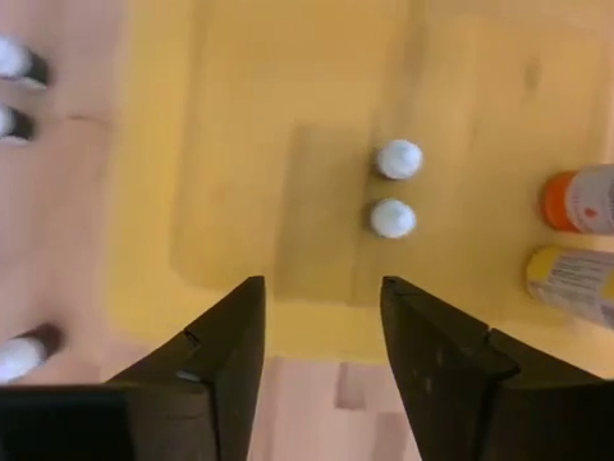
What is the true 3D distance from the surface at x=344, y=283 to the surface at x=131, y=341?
The straight-line distance between the surface at x=344, y=283 and the surface at x=131, y=341 is 12.4 cm.
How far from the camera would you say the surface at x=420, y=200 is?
The surface at x=420, y=200 is at a depth of 23.3 cm.
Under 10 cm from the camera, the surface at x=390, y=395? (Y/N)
N
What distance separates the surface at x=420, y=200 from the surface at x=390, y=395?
The surface at x=420, y=200 and the surface at x=390, y=395 are 11.1 cm apart.
